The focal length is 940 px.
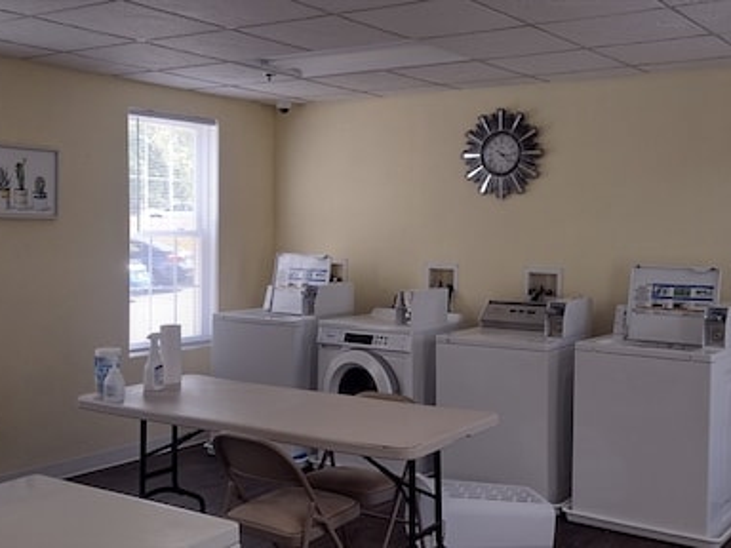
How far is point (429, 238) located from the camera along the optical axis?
20.0 feet

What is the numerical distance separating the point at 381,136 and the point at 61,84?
204 centimetres

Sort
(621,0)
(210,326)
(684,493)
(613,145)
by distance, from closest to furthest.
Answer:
(621,0)
(684,493)
(613,145)
(210,326)

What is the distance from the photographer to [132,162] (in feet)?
19.5

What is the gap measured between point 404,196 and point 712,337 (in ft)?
7.75

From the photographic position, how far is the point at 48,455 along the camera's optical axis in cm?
544

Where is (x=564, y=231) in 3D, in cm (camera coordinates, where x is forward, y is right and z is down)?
(550, 118, -25)

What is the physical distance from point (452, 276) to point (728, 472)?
6.94ft

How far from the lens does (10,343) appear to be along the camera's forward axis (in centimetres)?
522

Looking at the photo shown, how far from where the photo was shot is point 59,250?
5435mm

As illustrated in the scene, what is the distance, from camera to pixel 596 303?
5367 mm

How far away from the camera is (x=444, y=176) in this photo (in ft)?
19.7

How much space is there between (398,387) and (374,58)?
1.84 meters

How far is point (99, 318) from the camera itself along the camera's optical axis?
5672 mm

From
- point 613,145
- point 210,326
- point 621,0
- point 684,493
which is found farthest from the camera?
point 210,326

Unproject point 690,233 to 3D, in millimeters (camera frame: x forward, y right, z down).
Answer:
(5043, 1768, -223)

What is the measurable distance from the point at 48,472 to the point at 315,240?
7.72 feet

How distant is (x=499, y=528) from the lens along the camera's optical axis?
13.4 ft

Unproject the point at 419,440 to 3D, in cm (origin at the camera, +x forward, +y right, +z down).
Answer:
(318, 18, 57)

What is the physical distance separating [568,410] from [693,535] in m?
0.92

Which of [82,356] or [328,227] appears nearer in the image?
[82,356]

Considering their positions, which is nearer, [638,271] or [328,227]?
[638,271]

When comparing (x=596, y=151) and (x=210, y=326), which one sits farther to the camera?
(x=210, y=326)
